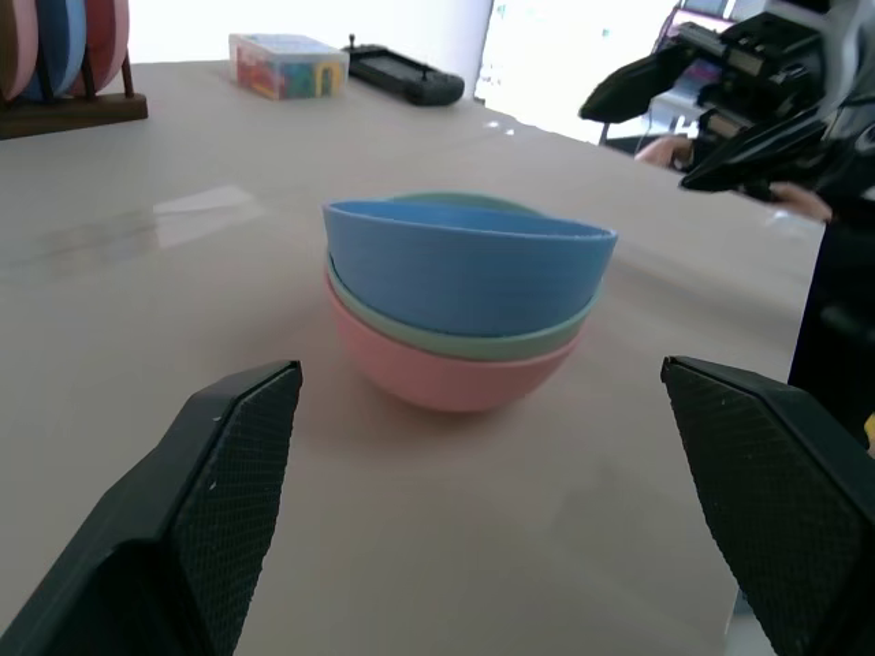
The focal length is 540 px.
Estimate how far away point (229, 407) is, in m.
0.07
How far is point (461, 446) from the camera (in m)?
0.26
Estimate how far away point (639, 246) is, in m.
0.49
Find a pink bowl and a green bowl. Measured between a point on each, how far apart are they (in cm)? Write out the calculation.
Pink bowl: at (446, 379), depth ≈ 23.0 cm
Green bowl: at (486, 345), depth ≈ 22.0 cm
Offset across the image ≈ 2.2 cm
Depth offset = 23.0 - 22.0 = 1.0 cm
Total distance = √(offset across the image² + depth offset²) = √(2.2² + 1.0²) = 2.4 cm
